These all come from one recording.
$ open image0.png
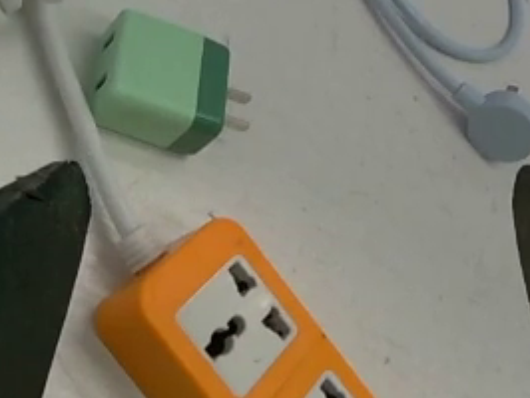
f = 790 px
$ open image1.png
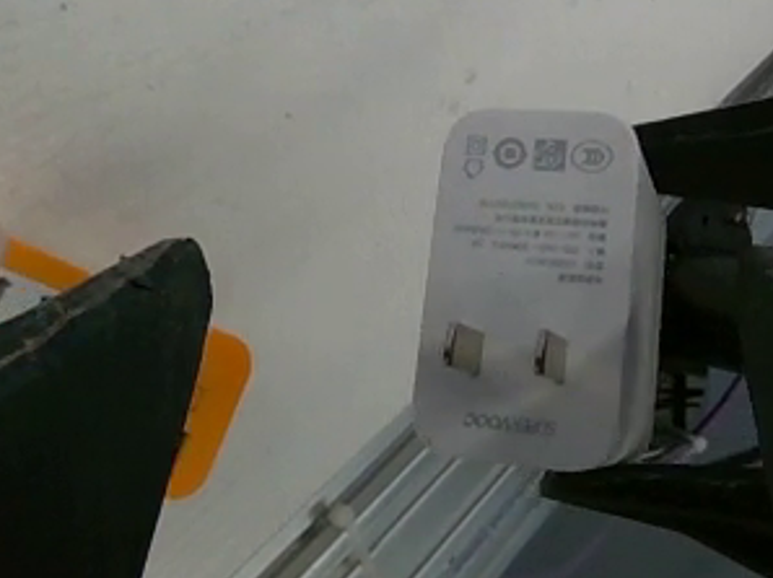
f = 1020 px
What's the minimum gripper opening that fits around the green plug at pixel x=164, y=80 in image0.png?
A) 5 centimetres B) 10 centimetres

A

